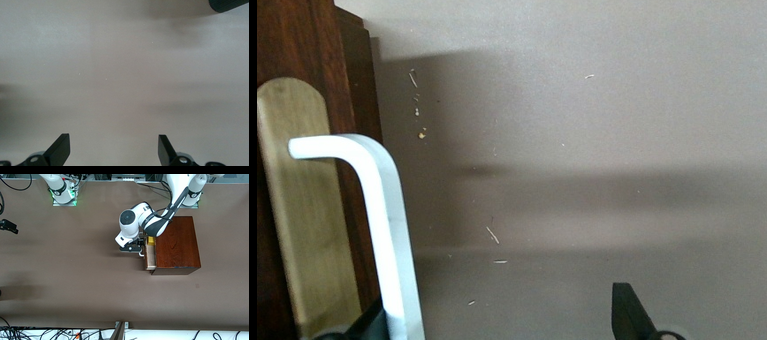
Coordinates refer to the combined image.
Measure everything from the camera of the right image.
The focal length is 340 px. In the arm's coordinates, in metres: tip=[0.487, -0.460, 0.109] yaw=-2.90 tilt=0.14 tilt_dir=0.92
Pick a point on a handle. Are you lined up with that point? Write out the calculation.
Handle: at (389, 239)
Going straight down, the gripper lands at: (536, 213)
Offset right in the image ≈ -0.034 m
Offset up in the image ≈ 0.045 m, after correcting for the viewing angle (in raw pixels, the point is below the landing spot)
Image right, in the arm's axes = (cos(yaw), sin(yaw)) = (cos(-2.90), sin(-2.90)) = (-0.971, -0.239)
Image up, in the arm's axes = (-sin(yaw), cos(yaw)) = (0.239, -0.971)
Move = offset right × image right + offset up × image up = -0.034 × (-0.971, -0.239) + 0.045 × (0.239, -0.971) = (0.044, -0.036) m
New position = tip + move = (0.487, -0.460) + (0.044, -0.036) = (0.531, -0.496) m
Length of the move = √(0.044² + (-0.036)²) = 0.057 m
Lined up (within 0.02 m)? 0.057 ≥ 0.02, so no
